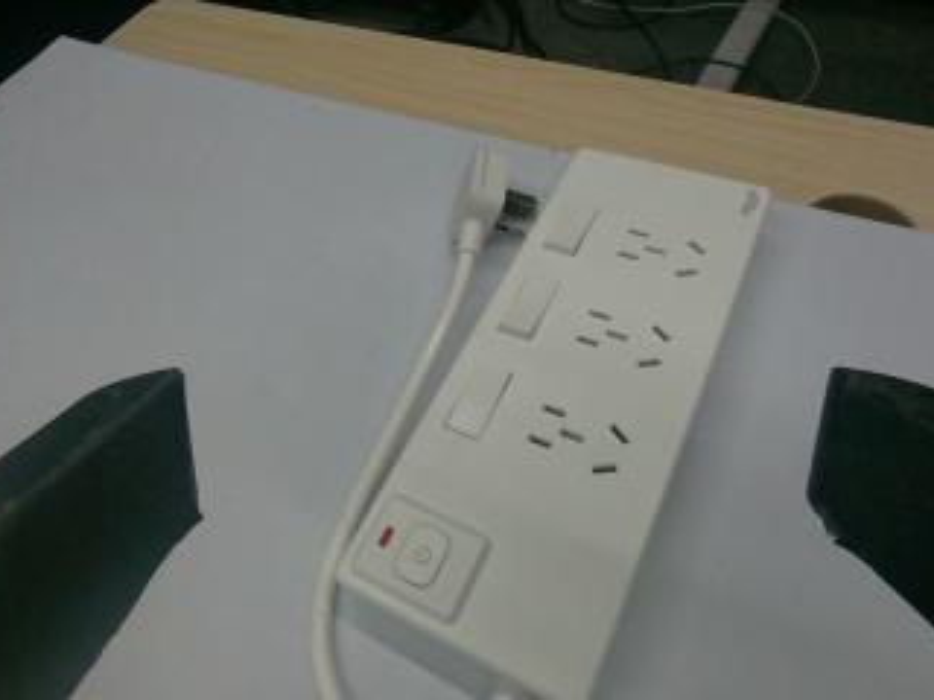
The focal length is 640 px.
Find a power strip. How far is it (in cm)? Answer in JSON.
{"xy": [497, 543], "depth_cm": 20.1}
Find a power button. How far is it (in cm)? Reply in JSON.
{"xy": [424, 546], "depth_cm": 20.3}
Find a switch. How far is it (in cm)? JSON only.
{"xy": [520, 322], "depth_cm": 24.4}
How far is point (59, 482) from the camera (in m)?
0.062
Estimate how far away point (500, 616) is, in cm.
18.9
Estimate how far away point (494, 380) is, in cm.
23.3
